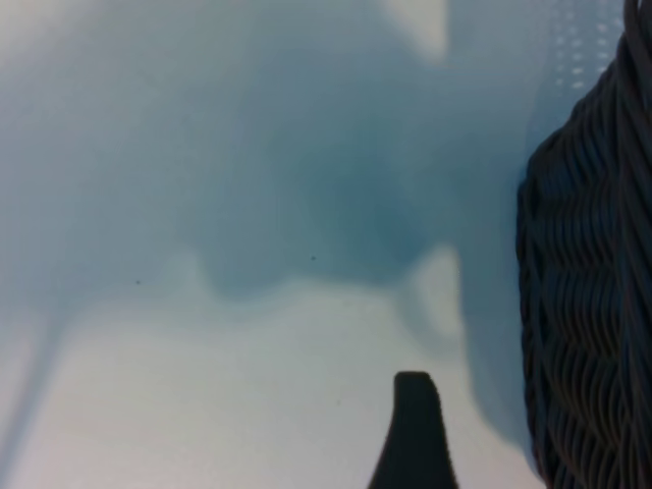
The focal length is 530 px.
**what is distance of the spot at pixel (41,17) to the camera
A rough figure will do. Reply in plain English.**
The distance from the camera to the spot at pixel (41,17) is 162 mm.

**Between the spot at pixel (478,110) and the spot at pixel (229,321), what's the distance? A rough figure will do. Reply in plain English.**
The straight-line distance between the spot at pixel (478,110) and the spot at pixel (229,321) is 114 mm.

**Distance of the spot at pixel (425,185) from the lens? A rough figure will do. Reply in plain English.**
Along the camera's viewing axis, the spot at pixel (425,185) is 189 mm out.

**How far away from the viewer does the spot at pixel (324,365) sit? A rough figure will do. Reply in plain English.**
The z-distance from the camera to the spot at pixel (324,365) is 183 mm.

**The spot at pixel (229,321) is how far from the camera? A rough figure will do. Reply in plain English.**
The distance from the camera to the spot at pixel (229,321) is 176 mm.

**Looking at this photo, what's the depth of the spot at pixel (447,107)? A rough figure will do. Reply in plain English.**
As far as I can tell, the spot at pixel (447,107) is 189 mm from the camera.

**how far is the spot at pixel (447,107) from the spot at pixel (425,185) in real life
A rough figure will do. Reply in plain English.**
The segment joining the spot at pixel (425,185) and the spot at pixel (447,107) has a length of 29 mm.

